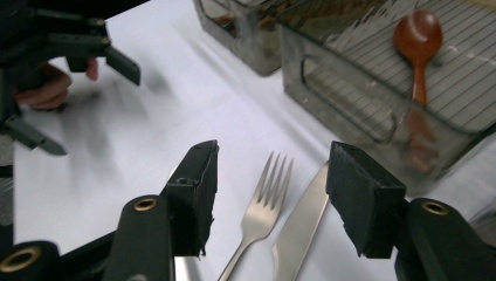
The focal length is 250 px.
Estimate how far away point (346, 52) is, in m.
0.271
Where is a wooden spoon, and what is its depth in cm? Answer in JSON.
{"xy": [418, 32], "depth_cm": 24.4}
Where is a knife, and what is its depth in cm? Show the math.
Pixel: (295, 237)
Edge pixels: (289, 215), (316, 227)
Apparent size = √((316 − 289)² + (227 − 215)²) = 30 px
Actual size ≈ 1.9 cm
Depth = focal length × actual size / apparent size = 250 × 1.9 / 30 = 15.8 cm
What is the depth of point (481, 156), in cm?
18.0
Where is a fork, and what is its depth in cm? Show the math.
Pixel: (262, 212)
Edge pixels: (245, 215), (273, 227)
Apparent size = √((273 − 245)² + (227 − 215)²) = 30 px
Actual size ≈ 2.2 cm
Depth = focal length × actual size / apparent size = 250 × 2.2 / 30 = 18.3 cm
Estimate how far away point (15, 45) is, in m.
0.211
